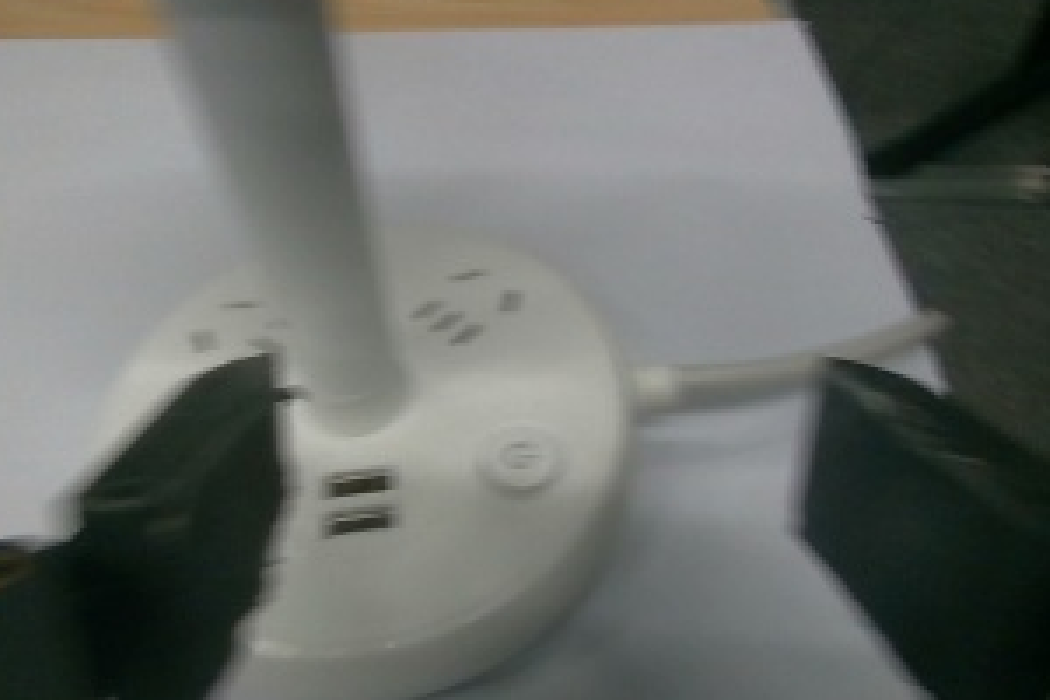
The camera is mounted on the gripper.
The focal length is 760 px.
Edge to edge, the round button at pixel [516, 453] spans 0.6in.
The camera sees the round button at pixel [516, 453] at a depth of 6.1in.
